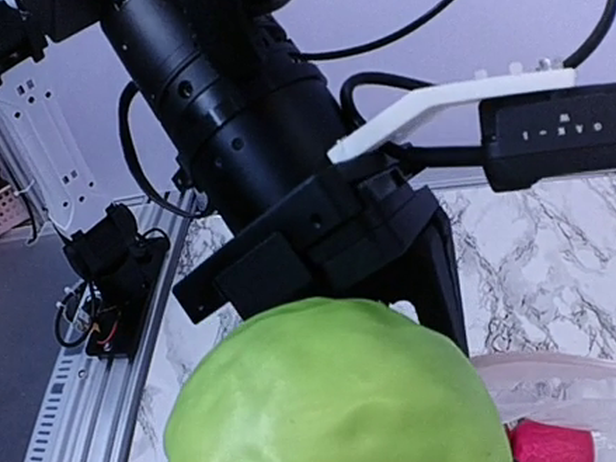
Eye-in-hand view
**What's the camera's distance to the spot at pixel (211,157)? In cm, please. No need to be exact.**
15 cm.

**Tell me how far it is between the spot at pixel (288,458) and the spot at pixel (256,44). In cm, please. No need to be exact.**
12 cm.

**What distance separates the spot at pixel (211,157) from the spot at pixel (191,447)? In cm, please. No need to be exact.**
10 cm.

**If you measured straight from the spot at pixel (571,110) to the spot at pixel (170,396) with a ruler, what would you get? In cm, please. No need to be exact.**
47 cm.

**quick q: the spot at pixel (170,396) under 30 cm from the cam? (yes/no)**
No.

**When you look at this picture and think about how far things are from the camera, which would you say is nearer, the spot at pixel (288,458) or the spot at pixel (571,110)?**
The spot at pixel (288,458).

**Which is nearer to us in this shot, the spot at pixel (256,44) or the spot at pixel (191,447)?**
The spot at pixel (191,447).

